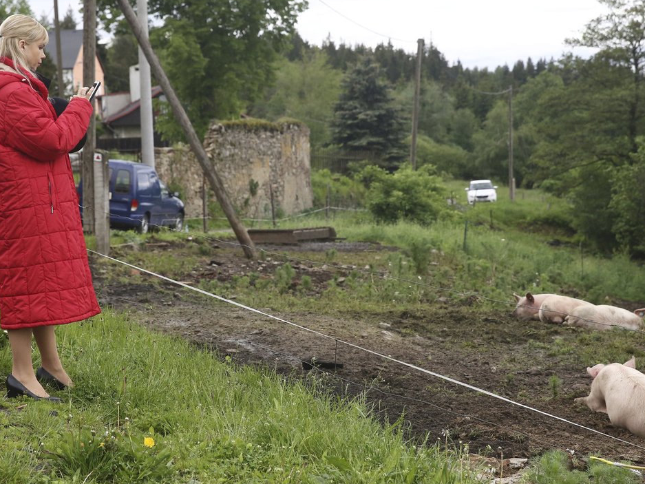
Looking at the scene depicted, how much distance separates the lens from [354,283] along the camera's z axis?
11.8m

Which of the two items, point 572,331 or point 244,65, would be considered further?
point 244,65

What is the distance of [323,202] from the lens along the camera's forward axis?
1364 inches

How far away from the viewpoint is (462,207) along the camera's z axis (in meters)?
36.7

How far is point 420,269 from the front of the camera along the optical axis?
14.7 meters

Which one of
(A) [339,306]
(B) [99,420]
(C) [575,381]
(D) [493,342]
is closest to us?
(B) [99,420]

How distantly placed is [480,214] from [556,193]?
3837 mm

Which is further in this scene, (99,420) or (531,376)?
(531,376)

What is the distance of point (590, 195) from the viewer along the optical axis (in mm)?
35651

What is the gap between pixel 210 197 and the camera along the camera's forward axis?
29527 millimetres

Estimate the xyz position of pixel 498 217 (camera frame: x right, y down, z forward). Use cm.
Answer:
(913, -128, 4154)

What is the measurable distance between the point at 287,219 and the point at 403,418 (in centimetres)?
2431

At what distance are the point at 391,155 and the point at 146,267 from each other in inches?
1320

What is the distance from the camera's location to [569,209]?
130 feet

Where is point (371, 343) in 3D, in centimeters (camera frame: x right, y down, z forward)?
(47, 98, 779)

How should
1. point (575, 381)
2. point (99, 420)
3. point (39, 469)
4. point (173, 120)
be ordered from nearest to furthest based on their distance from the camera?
point (39, 469)
point (99, 420)
point (575, 381)
point (173, 120)

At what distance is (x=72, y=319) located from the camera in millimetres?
4787

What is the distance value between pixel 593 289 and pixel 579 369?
9.41 m

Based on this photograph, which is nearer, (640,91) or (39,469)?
(39,469)

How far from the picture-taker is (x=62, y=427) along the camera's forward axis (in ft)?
14.2

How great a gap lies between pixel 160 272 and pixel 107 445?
7.62 meters

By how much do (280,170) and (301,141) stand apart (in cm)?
268

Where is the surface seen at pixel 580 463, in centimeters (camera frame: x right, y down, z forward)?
(145, 125, 450)
